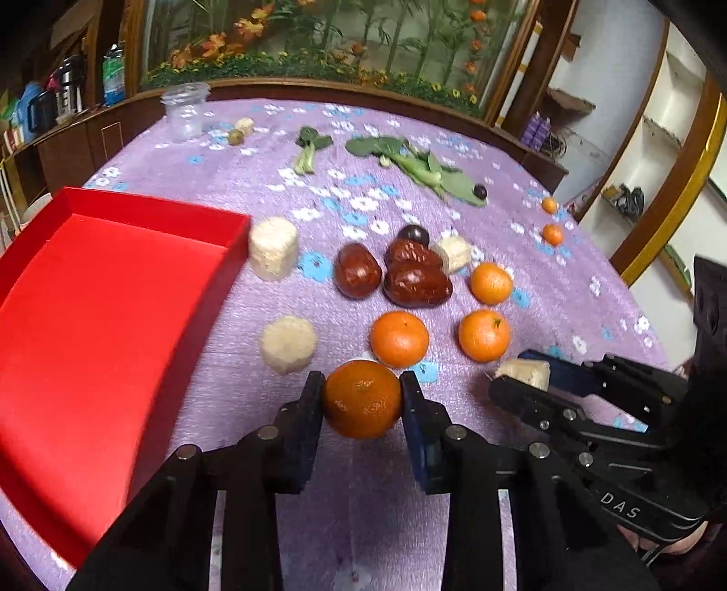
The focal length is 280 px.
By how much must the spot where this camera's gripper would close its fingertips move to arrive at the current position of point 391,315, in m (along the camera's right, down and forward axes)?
(0.016, -0.029, 0.026)

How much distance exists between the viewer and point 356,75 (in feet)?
3.093

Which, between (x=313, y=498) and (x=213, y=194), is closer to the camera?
(x=313, y=498)

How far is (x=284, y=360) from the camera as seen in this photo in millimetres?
135

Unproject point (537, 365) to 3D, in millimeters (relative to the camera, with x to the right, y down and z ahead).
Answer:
(98, 33, 133)

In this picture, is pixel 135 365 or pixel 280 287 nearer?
pixel 135 365

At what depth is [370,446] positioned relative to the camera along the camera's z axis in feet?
0.430

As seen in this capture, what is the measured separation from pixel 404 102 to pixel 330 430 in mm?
1365

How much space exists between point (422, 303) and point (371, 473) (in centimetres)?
11.4

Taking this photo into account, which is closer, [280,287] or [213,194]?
[280,287]

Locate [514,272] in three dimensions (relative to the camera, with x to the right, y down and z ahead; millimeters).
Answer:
(160, -36, 262)

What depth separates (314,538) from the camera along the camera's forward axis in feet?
0.313

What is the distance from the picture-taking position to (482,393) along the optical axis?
0.541 feet

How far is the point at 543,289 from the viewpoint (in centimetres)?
26.0

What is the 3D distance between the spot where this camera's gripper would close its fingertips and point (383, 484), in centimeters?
5.7

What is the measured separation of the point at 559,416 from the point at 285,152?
0.383 meters

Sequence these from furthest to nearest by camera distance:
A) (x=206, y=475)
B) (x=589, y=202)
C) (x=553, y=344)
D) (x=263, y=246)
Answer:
(x=589, y=202) > (x=553, y=344) > (x=263, y=246) > (x=206, y=475)

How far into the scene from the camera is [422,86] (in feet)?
3.374

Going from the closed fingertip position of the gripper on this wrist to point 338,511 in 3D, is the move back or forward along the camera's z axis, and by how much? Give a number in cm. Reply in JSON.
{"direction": "back", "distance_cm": 2.4}

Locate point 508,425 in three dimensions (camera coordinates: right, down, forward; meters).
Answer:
(0.095, 0.078, 0.152)

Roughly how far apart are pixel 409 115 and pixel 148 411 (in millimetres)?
1419

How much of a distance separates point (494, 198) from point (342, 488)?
430 millimetres

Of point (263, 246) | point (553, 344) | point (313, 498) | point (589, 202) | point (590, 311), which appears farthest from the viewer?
point (589, 202)

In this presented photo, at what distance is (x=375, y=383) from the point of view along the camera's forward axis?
0.106 m

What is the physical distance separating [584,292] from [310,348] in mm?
358

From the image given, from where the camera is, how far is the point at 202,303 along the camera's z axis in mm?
127

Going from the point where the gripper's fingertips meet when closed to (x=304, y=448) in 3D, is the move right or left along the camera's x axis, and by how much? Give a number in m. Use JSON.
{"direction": "left", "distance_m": 0.018}
